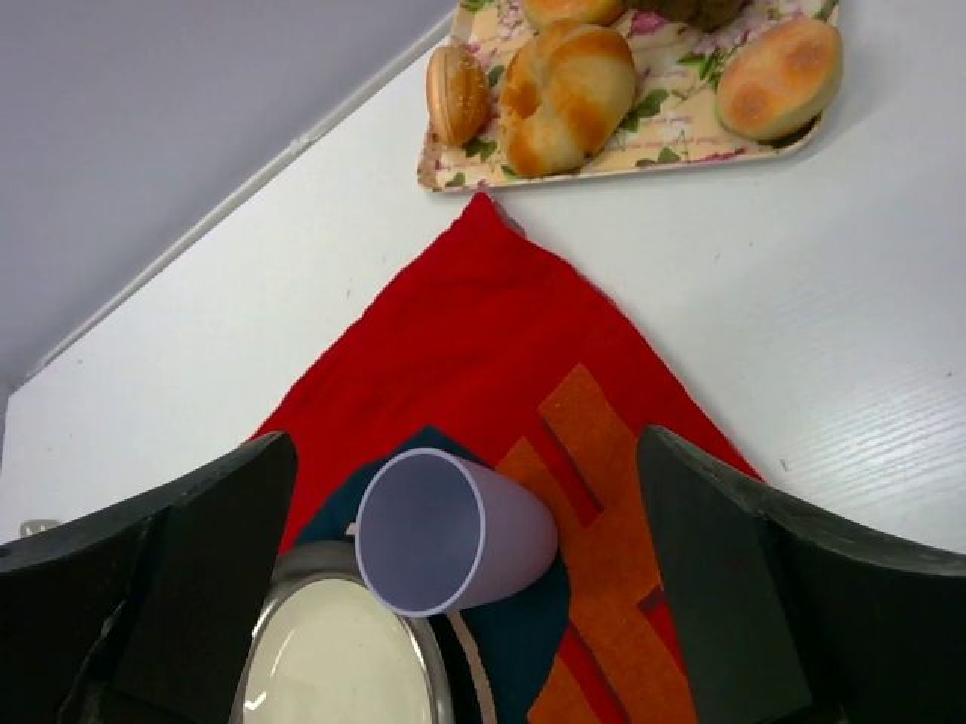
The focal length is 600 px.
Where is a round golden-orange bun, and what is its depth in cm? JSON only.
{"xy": [458, 89], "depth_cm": 44.3}
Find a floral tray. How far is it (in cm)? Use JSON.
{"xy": [669, 131], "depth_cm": 38.6}
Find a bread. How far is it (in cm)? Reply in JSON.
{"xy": [571, 79], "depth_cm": 38.2}
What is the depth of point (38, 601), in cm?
6.4
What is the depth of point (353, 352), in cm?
47.2
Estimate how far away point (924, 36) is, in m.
0.32
